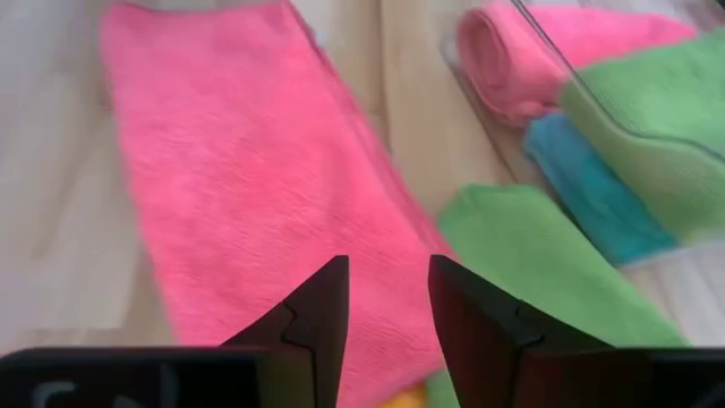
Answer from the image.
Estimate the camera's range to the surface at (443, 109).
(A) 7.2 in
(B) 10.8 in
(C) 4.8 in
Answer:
B
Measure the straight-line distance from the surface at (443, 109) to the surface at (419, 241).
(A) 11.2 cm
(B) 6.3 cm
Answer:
A
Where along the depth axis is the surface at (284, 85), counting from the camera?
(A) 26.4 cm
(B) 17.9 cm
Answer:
A
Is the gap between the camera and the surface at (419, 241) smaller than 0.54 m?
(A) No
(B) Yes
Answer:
B
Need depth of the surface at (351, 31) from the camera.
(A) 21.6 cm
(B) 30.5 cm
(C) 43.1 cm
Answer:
B
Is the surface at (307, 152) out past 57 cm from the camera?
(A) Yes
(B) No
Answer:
B
